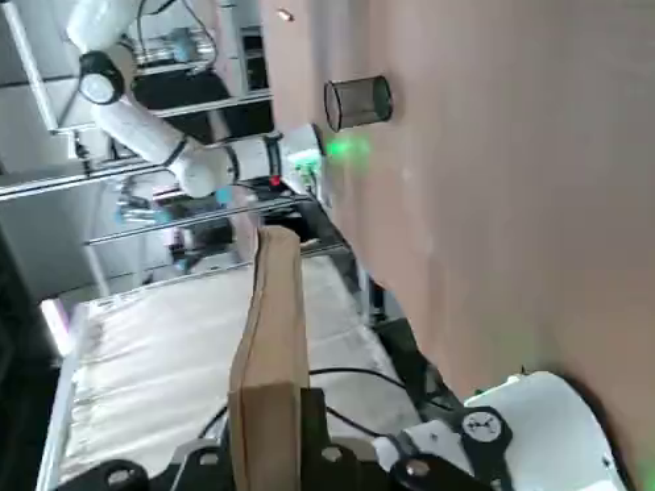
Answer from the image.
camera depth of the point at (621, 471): 51.9 cm.
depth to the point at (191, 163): 130.5 cm.
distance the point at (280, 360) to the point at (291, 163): 130.1 cm.
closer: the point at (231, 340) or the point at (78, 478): The point at (78, 478).
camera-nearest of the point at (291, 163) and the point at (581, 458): The point at (581, 458).
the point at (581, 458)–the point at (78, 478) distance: 53.7 cm.
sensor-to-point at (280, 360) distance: 11.6 cm.
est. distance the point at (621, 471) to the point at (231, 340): 159.3 cm.
